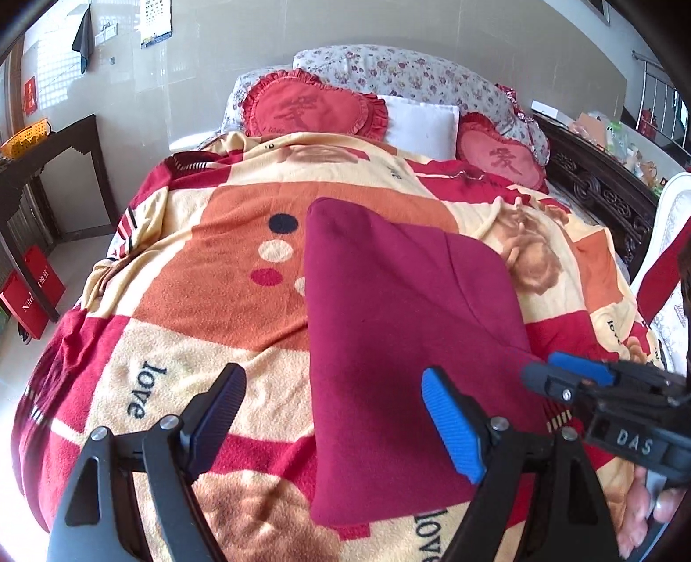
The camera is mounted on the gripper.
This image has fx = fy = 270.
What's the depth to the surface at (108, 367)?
6.1 in.

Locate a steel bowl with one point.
Not found.

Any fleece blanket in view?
Yes.

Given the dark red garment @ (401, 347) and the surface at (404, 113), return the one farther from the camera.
The surface at (404, 113).

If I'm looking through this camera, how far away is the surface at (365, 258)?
8.6 in.

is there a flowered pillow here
Yes.

